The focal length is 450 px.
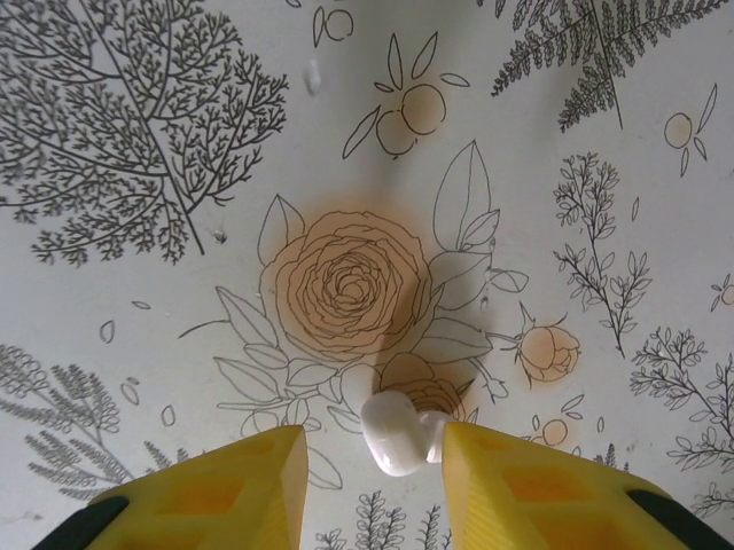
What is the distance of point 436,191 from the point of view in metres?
0.105

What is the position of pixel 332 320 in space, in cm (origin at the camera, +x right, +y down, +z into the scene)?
(-0.9, 1.1, 10.8)

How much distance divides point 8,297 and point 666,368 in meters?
0.170

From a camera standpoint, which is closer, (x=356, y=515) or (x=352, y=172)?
(x=352, y=172)

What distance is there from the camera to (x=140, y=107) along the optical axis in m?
0.089

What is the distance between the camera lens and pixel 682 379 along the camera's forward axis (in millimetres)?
133

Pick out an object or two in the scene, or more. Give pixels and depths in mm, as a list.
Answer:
- floral tabletop (172,287): 99 mm

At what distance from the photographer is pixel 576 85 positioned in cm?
10.4

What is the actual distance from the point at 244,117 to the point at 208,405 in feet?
0.222

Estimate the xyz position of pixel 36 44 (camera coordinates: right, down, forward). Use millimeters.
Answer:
(-63, -43, 83)

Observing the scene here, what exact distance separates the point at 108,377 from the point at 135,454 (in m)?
0.021

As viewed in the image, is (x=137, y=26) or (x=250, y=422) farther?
(x=250, y=422)

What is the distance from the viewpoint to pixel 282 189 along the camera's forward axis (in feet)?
0.322

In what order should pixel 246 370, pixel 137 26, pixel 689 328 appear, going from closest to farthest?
pixel 137 26 → pixel 246 370 → pixel 689 328

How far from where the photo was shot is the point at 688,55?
10.7 cm

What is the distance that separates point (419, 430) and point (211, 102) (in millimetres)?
90

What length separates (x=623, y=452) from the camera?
13.7 cm

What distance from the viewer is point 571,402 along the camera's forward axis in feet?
0.420
